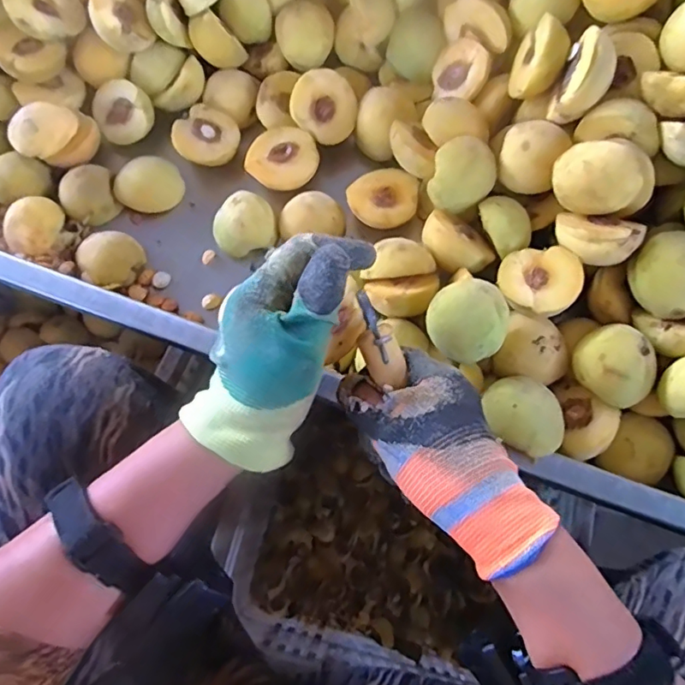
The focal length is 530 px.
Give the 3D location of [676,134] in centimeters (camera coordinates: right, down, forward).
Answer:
(23.9, -14.8, 38.0)

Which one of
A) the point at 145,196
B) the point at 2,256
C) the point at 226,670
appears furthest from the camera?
the point at 145,196

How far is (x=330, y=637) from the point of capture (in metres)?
0.642

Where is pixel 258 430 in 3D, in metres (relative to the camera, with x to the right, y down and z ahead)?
(-0.048, 0.050, 0.304)

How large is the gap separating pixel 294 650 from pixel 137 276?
415mm

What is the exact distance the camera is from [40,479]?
333 millimetres

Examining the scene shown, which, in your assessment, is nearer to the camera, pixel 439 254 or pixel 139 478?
pixel 139 478

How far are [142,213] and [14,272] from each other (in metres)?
0.126

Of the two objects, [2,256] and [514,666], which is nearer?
[514,666]

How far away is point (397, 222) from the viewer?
0.472 metres

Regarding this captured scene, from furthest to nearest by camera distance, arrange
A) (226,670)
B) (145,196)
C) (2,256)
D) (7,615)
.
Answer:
(145,196) → (2,256) → (226,670) → (7,615)

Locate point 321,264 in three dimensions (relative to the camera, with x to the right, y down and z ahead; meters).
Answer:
(-0.012, -0.043, 0.294)

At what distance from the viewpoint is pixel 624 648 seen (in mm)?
250

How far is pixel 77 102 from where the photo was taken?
528mm

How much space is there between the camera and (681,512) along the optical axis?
0.366 m

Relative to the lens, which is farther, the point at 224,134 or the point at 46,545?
the point at 224,134

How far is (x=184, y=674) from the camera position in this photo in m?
0.373

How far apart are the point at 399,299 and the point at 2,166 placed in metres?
0.388

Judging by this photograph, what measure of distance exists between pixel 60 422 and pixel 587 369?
14.49 inches

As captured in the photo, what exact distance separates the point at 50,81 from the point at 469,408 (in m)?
0.502

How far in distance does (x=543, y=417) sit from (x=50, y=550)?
320 mm

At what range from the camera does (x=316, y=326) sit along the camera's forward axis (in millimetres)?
292

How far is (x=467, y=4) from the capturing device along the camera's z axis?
0.468m
